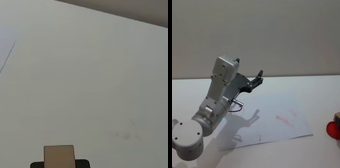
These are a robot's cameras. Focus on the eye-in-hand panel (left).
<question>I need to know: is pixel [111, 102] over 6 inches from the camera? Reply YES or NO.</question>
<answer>YES</answer>
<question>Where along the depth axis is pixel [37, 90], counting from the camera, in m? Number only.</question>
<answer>0.283</answer>
